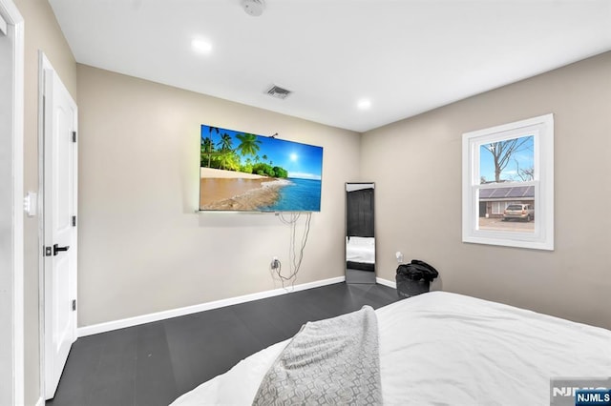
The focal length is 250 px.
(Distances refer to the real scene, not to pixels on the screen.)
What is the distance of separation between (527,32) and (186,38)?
2663mm

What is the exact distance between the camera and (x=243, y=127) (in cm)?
332

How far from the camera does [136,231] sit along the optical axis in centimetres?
262

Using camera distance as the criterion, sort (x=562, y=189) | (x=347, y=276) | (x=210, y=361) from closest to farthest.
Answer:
(x=210, y=361)
(x=562, y=189)
(x=347, y=276)

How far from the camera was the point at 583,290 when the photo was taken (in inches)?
88.6

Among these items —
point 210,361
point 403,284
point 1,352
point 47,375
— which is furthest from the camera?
point 403,284

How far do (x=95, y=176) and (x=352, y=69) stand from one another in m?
2.69

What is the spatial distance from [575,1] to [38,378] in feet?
13.4

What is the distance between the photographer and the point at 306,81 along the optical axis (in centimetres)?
273

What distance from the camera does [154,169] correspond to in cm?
272

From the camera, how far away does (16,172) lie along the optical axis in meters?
1.25

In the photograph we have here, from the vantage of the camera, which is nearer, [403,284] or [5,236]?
[5,236]

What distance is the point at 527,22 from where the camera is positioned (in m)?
1.84

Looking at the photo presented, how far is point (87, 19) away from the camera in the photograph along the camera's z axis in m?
1.85

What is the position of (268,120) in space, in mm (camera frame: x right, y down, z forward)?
(-511, -1147, 3527)

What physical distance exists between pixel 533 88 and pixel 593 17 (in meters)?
0.84

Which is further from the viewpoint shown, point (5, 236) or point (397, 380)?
point (5, 236)

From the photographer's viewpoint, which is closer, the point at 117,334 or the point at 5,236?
the point at 5,236

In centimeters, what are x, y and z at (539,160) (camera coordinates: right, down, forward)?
(237, -43, 256)

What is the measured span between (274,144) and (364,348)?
8.83ft

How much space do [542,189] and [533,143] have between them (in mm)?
518

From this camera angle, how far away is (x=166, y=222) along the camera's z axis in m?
2.80

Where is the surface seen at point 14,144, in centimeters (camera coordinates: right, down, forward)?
(-142, -29, 124)
